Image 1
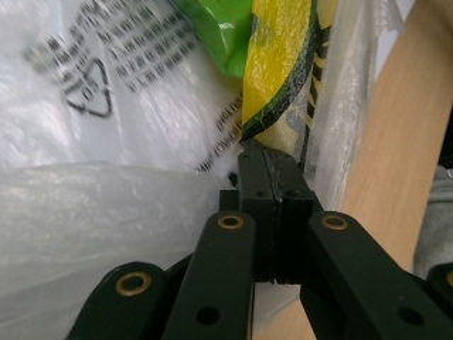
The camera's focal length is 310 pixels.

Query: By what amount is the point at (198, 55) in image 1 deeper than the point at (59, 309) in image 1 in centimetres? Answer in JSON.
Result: {"value_cm": 2.3}
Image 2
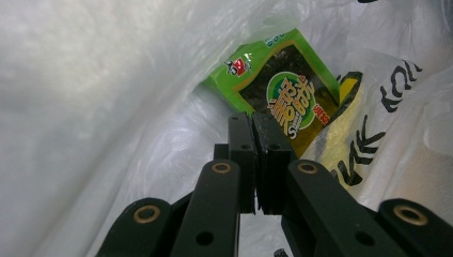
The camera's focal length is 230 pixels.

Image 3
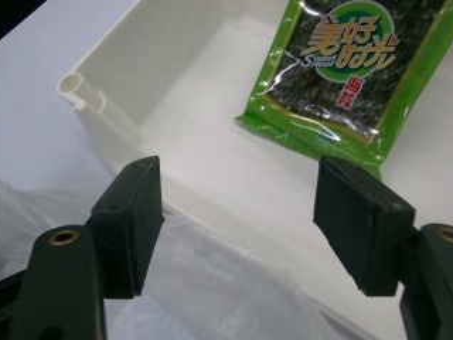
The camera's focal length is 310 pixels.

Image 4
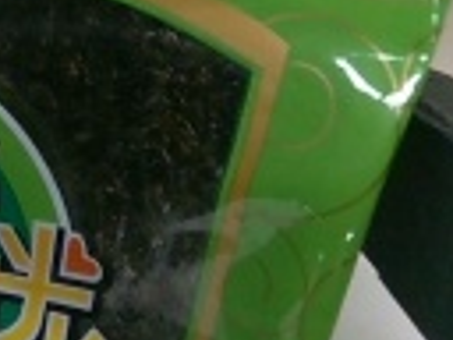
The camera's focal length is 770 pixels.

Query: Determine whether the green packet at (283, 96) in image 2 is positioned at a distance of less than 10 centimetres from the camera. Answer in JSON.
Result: {"value": false}
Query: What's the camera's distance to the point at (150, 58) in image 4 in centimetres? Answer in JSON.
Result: {"value_cm": 8.0}
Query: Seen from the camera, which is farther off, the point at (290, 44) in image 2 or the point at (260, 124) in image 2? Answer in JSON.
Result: {"value": "point at (290, 44) in image 2"}
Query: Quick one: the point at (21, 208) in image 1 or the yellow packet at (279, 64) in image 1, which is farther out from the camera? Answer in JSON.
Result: {"value": "yellow packet at (279, 64) in image 1"}
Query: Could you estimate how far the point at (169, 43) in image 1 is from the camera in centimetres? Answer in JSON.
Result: {"value_cm": 10.6}
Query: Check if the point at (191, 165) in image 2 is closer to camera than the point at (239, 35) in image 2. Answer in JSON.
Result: {"value": true}
